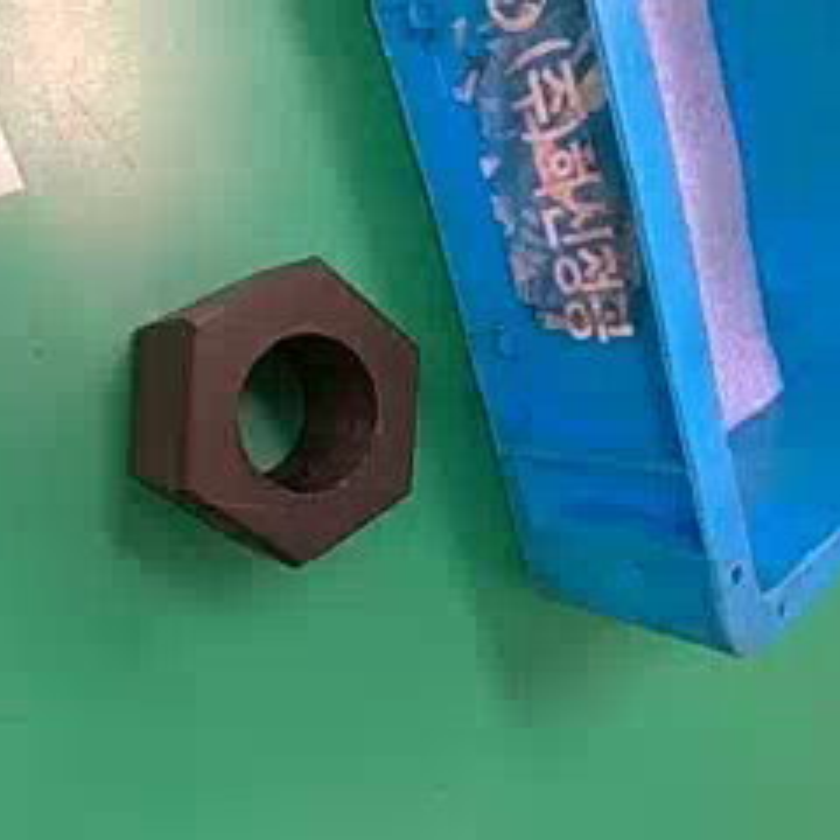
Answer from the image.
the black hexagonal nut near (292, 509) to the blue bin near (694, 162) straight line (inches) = 11.7
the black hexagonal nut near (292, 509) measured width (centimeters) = 9.1
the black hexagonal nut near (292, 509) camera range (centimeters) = 23.5
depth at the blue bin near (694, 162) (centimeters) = 38.6
